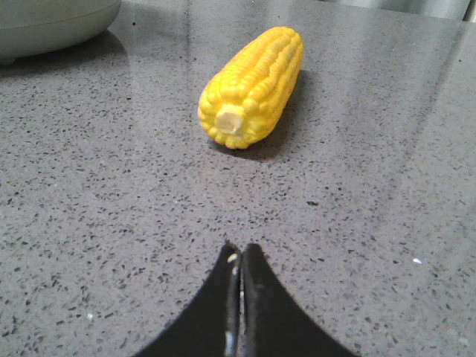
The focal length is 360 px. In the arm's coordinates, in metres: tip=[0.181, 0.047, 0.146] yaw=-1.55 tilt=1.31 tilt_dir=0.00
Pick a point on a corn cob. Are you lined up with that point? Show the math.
Corn cob: at (252, 85)
Going straight down, the gripper lands at: (236, 332)
Offset right in the image ≈ 0.007 m
Offset up in the image ≈ 0.119 m
Image right, in the arm's axes = (cos(yaw), sin(yaw)) = (cos(-1.55), sin(-1.55)) = (0.021, -1.000)
Image up, in the arm's axes = (-sin(yaw), cos(yaw)) = (1.000, 0.021)
Move = offset right * image right + offset up * image up = 0.007 * (0.021, -1.000) + 0.119 * (1.000, 0.021) = (0.119, -0.005) m
New position = tip + move = (0.181, 0.047) + (0.119, -0.005) = (0.300, 0.042) m
Length of the move = sqrt(0.119^2 + (-0.005)^2) = 0.119 m
Lined up (within 0.02 m)? 0.119 >= 0.02, so no
